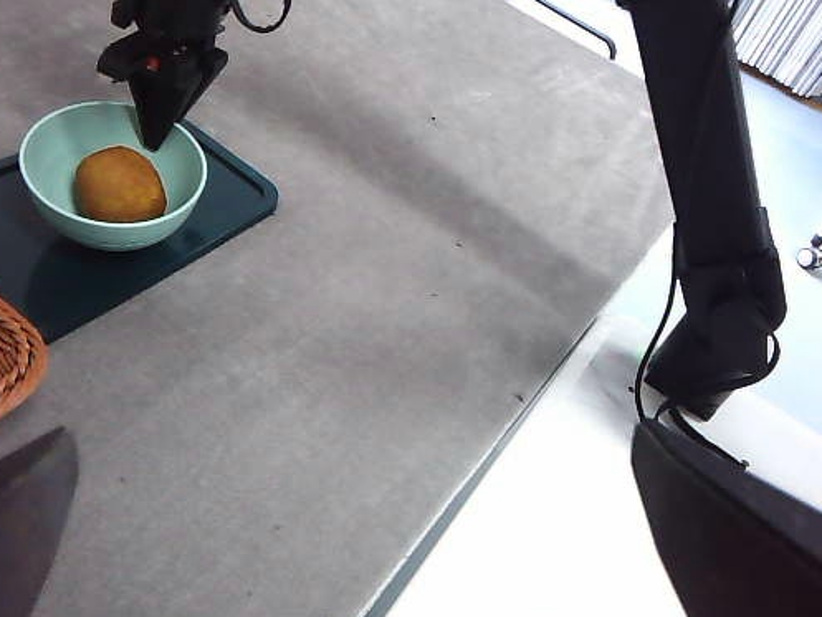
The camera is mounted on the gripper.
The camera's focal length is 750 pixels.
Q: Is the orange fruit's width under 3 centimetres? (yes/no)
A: No.
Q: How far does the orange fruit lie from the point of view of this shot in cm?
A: 52.5 centimetres.
